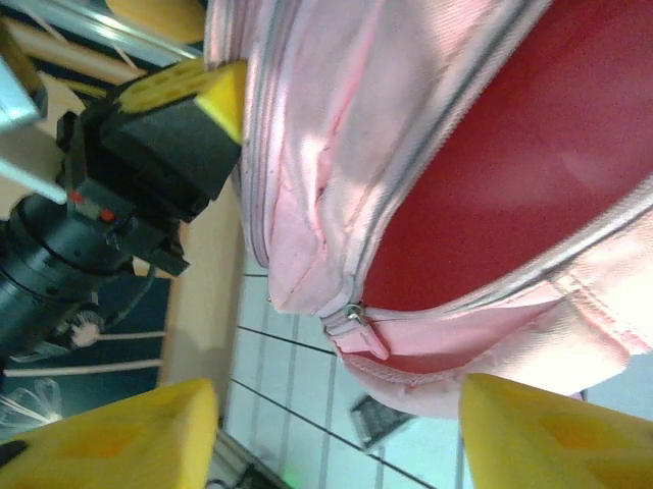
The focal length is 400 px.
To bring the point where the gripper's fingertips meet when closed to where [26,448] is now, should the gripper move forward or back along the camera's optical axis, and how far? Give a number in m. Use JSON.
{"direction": "back", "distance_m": 0.030}

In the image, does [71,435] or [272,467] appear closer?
[71,435]

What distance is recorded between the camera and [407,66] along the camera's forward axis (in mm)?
133

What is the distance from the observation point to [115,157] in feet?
0.608

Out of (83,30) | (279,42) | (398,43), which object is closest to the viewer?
(398,43)

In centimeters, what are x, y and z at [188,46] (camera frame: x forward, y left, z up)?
(79.6, 27.5, 40.4)

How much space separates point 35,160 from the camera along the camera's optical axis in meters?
0.175

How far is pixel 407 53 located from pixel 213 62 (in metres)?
0.105

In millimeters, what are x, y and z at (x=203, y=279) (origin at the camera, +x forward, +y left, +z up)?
(825, 251, -63)

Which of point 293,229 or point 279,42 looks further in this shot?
point 293,229

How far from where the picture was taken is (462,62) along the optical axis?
0.407 ft

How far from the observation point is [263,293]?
712 millimetres

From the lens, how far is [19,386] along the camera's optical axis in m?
0.646

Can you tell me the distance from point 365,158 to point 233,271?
732mm

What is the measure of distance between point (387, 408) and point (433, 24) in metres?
0.395

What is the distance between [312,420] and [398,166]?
484mm

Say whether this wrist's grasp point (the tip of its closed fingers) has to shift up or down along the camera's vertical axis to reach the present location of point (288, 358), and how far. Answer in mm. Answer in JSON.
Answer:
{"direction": "down", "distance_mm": 134}

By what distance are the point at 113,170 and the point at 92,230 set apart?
34mm

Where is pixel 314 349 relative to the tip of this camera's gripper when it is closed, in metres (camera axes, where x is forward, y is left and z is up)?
(0.477, 0.018, -0.109)

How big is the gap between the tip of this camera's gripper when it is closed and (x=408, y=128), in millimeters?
94

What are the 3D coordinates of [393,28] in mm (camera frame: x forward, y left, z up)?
(132, -22, 73)

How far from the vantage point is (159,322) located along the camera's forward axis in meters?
0.778

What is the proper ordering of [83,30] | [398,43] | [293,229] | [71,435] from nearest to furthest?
1. [71,435]
2. [398,43]
3. [293,229]
4. [83,30]

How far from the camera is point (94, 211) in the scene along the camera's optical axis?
0.170m

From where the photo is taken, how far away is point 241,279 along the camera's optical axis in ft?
2.648

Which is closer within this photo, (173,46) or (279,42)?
(279,42)

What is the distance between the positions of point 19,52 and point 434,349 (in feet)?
0.753
